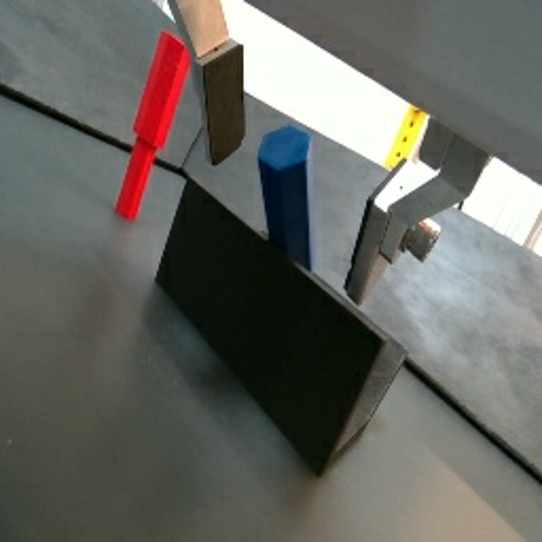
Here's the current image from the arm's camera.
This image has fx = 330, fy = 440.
Depth reading at the spot at (x=399, y=151)?
52.5 cm
Range to the spot at (x=195, y=500)?
9.3 cm
Tell me which of the spot at (x=288, y=178) and the spot at (x=352, y=464) is more distant from the lens.
the spot at (x=352, y=464)
The spot at (x=316, y=333): less than 30 cm from camera?
yes
Say the depth of the spot at (x=62, y=386).
10.0 cm
what depth is the spot at (x=468, y=229) at
40.6 cm
